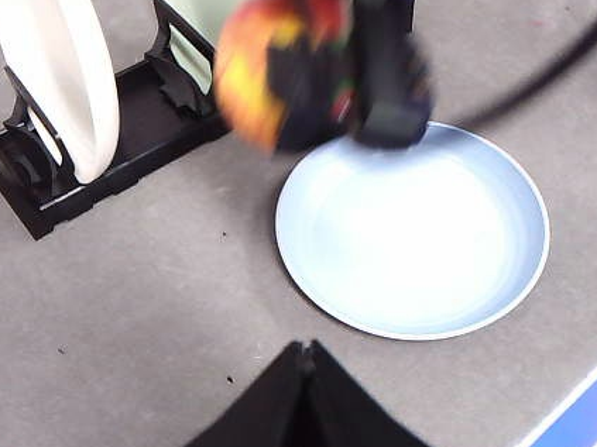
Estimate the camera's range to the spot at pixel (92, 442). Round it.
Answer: Looks like 42 centimeters.
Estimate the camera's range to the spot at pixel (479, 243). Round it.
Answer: Looks like 48 centimeters.
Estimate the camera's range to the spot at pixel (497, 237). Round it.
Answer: Looks like 48 centimeters.
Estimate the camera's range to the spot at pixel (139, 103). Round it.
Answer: Looks like 59 centimeters.
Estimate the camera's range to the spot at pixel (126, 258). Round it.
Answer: Looks like 50 centimeters.
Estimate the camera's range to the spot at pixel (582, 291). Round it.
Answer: Looks like 45 centimeters.
